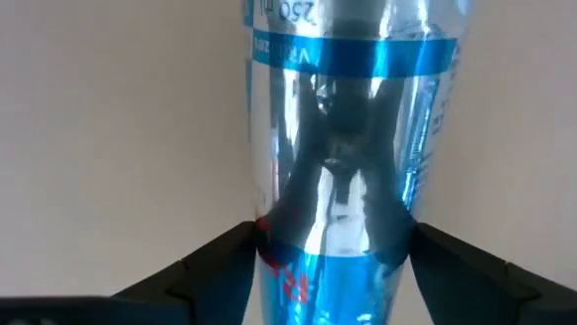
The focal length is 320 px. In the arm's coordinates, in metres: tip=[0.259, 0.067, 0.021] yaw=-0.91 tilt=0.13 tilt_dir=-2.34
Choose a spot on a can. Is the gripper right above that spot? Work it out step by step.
Can: at (351, 149)
Where the gripper would land: (336, 235)
Gap right in the picture ≈ -0.001 m
Gap up in the picture ≈ 0.038 m
Picture right, in the arm's axes = (cos(yaw), sin(yaw)) = (cos(-0.91), sin(-0.91)) = (0.614, -0.790)
Picture up, in the arm's axes = (-sin(yaw), cos(yaw)) = (0.790, 0.614)
Move = gap right * picture right + gap up * picture up = -0.001 * (0.614, -0.790) + 0.038 * (0.790, 0.614) = (0.029, 0.024) m
New position = tip + move = (0.259, 0.067) + (0.029, 0.024) = (0.288, 0.091) m
Length of the move = sqrt(0.029^2 + 0.024^2) = 0.038 m
Lined up (within 0.02 m)? 0.038 >= 0.02, so no
